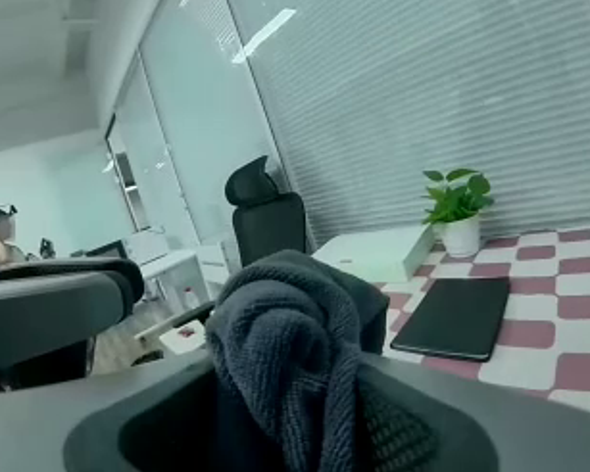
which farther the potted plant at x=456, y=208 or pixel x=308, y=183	pixel x=308, y=183
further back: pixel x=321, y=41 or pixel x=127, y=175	pixel x=127, y=175
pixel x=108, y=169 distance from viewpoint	339 cm
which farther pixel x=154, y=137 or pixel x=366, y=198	pixel x=154, y=137
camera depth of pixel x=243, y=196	124 cm
